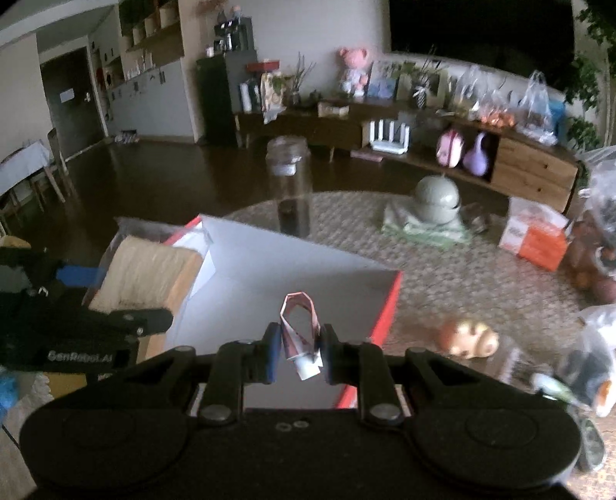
Please tell me the depth of the spot at pixel x=409, y=269 as seen from the camera. Measure in m. Reply in plain English. Answer: I'd estimate 0.43 metres.
How far from the spot at pixel x=295, y=203 is the spot at pixel x=398, y=60 (m)? Reply in plain English. Answer: Somewhere around 1.77 metres.
what is distance of the spot at pixel x=316, y=110 to the camera
Measure in m. Reply in plain English. Answer: I'd estimate 1.91 metres.
what depth is the spot at pixel x=297, y=82 at
Measure in m. Reply in plain English. Answer: Looks like 2.01 metres.
Please determine whether the spot at pixel x=374, y=184 is closer to the camera than the spot at pixel x=126, y=83. (Y/N) Answer: Y
Does the spot at pixel x=398, y=60 lie farther from the camera than the spot at pixel x=295, y=203? (Y/N) Answer: Y
What is the distance between the spot at pixel x=316, y=110 and the spot at pixel x=126, y=83, measured point to point (m)? Reply in plain English. Answer: It's about 3.06 metres.
